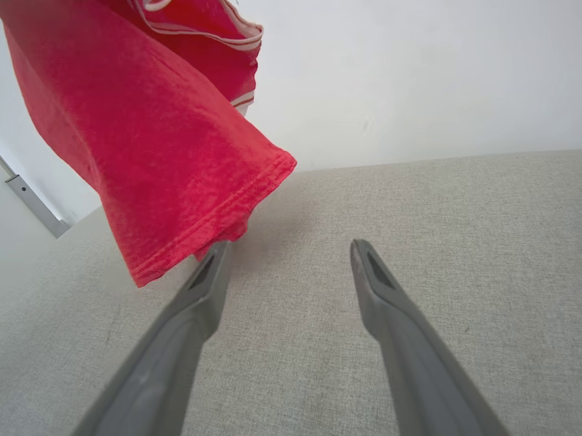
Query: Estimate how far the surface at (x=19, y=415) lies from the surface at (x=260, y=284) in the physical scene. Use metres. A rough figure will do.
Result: 0.22 m.
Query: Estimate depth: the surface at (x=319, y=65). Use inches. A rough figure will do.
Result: 19 in.
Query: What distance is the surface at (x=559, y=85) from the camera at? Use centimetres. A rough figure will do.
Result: 40 cm.
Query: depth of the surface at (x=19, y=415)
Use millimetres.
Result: 236 mm.
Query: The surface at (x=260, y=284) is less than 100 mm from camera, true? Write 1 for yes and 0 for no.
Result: 0
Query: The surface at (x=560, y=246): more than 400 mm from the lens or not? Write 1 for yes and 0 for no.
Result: 0
